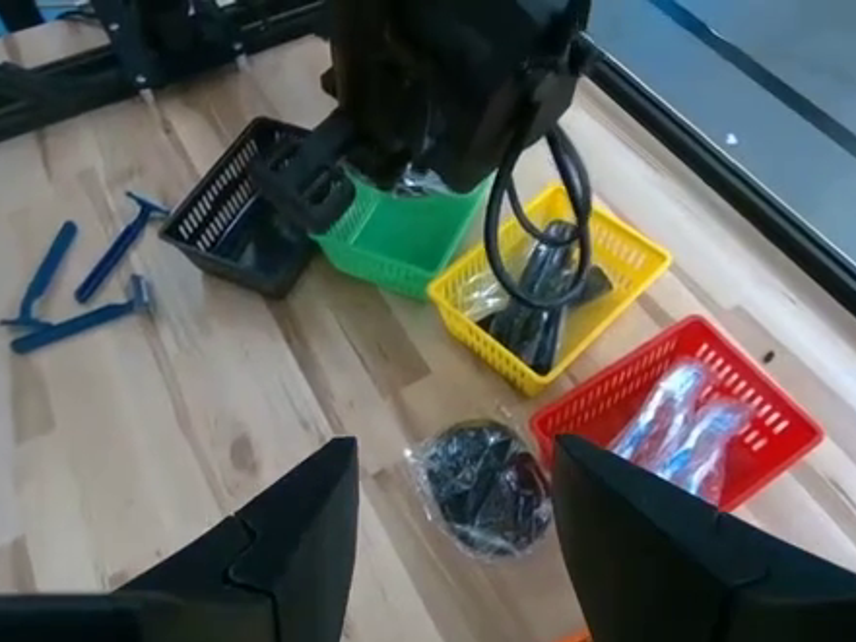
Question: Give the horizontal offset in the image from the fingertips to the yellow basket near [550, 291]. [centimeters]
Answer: Right 10.3 centimeters.

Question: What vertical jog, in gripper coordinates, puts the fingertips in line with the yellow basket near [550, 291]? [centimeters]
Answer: Down 7.4 centimeters.

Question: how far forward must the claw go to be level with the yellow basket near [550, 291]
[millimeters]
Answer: 379 millimeters.

